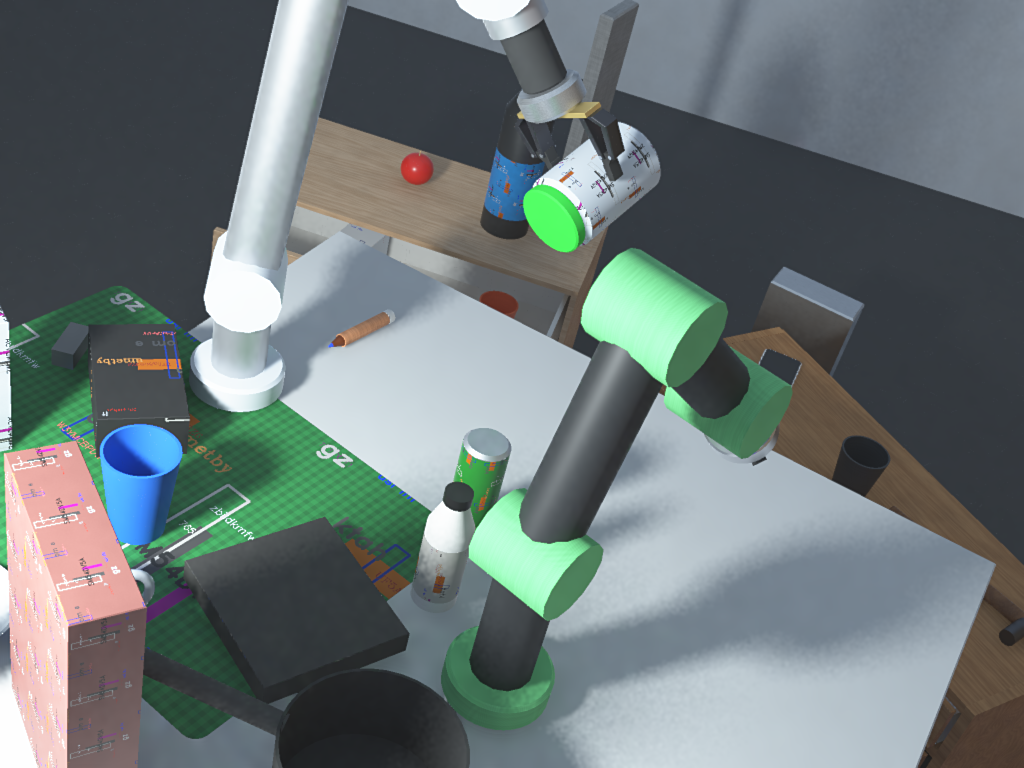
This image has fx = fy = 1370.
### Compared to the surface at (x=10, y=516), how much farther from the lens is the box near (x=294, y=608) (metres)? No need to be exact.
Approximately 0.3 m

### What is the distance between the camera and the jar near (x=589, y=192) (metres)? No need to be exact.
Approximately 1.5 m

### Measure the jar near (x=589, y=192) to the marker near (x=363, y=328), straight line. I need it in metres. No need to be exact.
Approximately 0.4 m

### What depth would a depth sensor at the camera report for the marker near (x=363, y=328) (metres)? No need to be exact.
Approximately 1.8 m

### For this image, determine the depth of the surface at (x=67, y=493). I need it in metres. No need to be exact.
Approximately 1.1 m

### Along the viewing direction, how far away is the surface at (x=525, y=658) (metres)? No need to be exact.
Approximately 1.3 m

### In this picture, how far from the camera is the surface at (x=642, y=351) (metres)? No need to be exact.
Approximately 1.1 m

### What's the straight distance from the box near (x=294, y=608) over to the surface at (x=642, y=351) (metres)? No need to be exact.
Approximately 0.5 m

